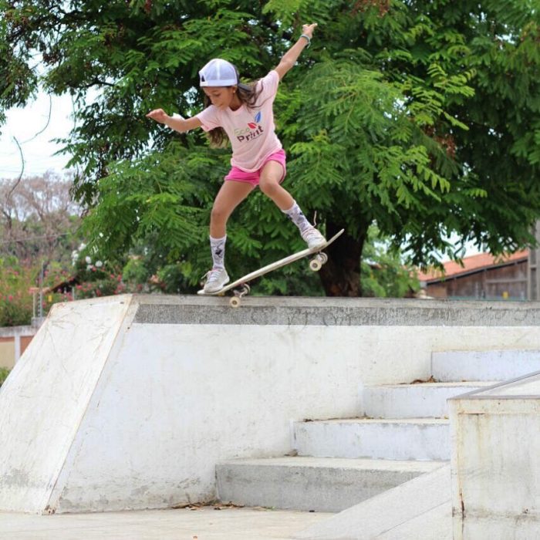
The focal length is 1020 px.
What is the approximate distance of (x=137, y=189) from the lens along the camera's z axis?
14547mm

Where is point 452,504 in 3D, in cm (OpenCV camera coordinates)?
(84, 108, 468)

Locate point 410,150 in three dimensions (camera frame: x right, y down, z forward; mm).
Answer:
(2000, -1703, 14609)

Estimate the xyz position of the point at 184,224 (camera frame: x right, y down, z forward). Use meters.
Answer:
(-1.19, -0.64, 14.24)

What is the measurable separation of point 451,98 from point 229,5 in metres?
3.74

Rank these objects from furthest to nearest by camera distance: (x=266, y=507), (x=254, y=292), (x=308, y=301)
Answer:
(x=254, y=292), (x=308, y=301), (x=266, y=507)

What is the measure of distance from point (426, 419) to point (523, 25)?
32.8 feet

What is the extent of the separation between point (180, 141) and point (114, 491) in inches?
380

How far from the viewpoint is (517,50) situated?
15625 millimetres

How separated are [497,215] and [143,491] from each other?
37.5 feet

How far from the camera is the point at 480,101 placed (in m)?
16.2

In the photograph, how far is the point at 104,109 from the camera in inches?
689

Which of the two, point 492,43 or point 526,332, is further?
point 492,43

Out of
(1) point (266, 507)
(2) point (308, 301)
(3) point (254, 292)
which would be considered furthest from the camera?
(3) point (254, 292)

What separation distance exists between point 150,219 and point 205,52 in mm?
2722

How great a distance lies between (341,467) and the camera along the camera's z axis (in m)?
6.62

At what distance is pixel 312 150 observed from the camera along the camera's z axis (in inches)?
551

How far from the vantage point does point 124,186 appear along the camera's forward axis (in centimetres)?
1470

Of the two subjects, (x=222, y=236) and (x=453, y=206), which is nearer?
(x=222, y=236)

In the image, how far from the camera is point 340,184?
47.1 feet

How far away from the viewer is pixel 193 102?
1639 cm

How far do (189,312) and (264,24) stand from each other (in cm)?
993

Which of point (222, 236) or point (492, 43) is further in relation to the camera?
point (492, 43)
